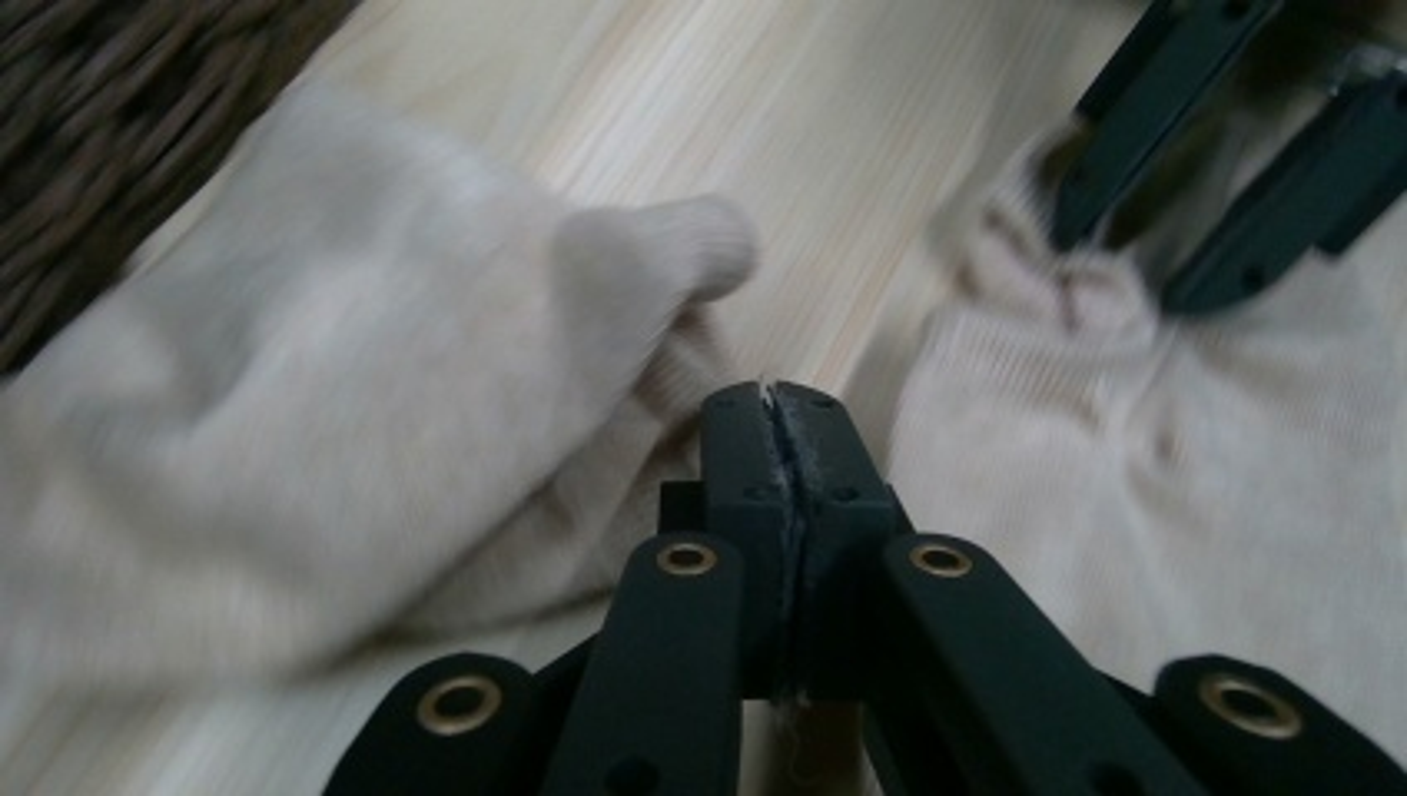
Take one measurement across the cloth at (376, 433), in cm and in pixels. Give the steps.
Physical span ≈ 7.2 cm
Endpoints: (376, 111), (376, 631)
Span in pixels = 631 - 111 = 520 px
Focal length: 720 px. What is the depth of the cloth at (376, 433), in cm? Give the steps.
Distance from the camera = focal length · physical span / span in pixels = 720 · 7.2 / 520 = 10.0 cm
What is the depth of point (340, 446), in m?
0.098
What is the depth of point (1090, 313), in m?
0.118
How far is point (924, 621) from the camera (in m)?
0.060
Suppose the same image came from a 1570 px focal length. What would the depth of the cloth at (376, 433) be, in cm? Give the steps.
Distance from the camera = focal length · physical span / span in pixels = 1570 · 7.2 / 520 = 21.7 cm
